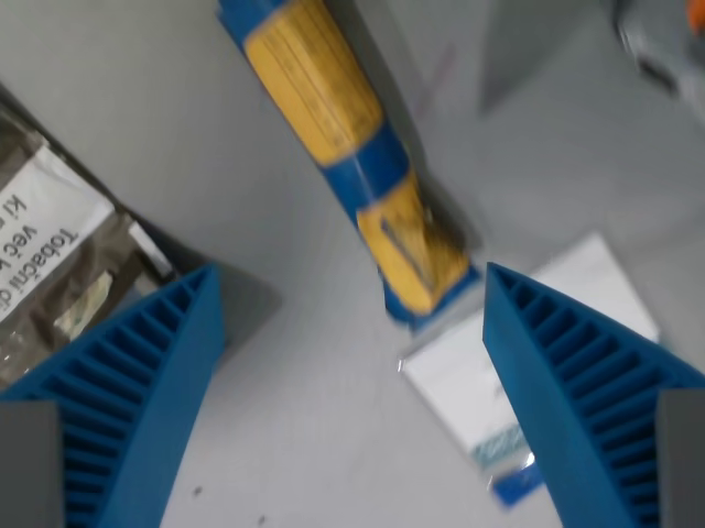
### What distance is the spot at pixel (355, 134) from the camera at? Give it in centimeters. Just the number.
23.4

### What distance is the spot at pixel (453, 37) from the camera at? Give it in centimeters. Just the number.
25.2

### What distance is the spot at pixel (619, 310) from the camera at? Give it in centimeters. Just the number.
29.7

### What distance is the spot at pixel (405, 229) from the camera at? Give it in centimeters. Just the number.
24.8

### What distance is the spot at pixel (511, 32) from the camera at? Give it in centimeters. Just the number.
25.1

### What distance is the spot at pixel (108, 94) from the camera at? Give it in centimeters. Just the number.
25.9

